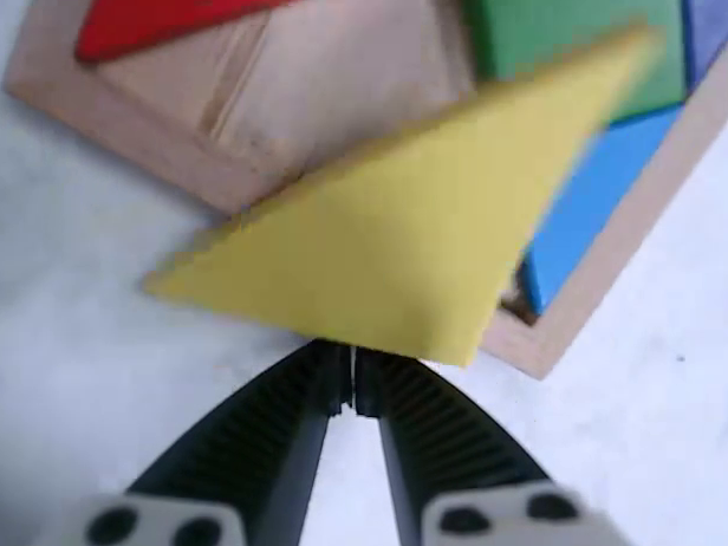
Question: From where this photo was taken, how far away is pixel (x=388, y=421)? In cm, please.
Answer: About 10.0 centimetres.

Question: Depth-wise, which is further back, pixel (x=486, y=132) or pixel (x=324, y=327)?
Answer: Pixel (x=324, y=327).

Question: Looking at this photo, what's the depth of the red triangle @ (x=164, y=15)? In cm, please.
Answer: About 10.2 centimetres.

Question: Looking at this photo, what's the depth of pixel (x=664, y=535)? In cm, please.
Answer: About 15.2 centimetres.

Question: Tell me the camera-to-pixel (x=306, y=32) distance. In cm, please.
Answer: About 11.0 centimetres.

